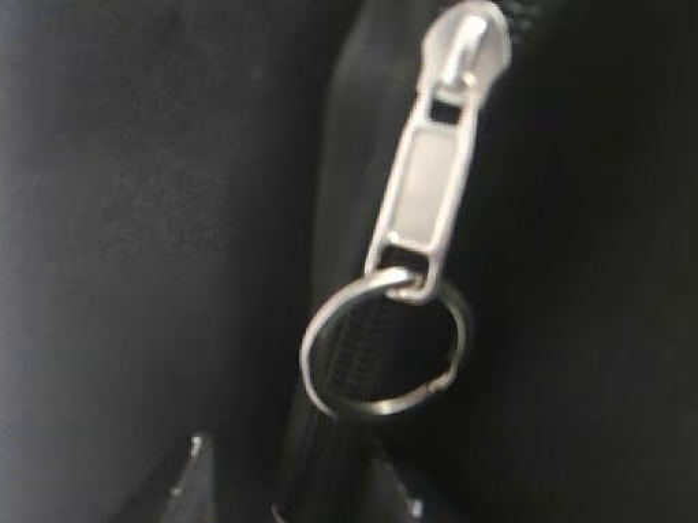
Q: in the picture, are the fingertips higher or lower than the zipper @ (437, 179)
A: lower
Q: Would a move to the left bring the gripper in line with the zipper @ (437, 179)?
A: no
